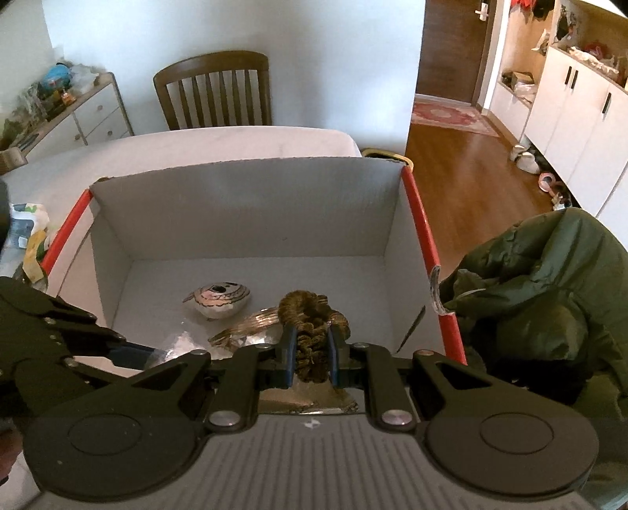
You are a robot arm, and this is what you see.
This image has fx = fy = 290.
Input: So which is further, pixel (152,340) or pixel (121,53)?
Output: It would be pixel (121,53).
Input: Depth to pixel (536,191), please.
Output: Looks like 145.3cm.
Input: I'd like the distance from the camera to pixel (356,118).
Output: I'd estimate 100.2cm.
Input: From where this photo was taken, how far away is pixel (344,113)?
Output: Close to 99.8cm.
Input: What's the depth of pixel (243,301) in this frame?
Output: Approximately 22.6cm.
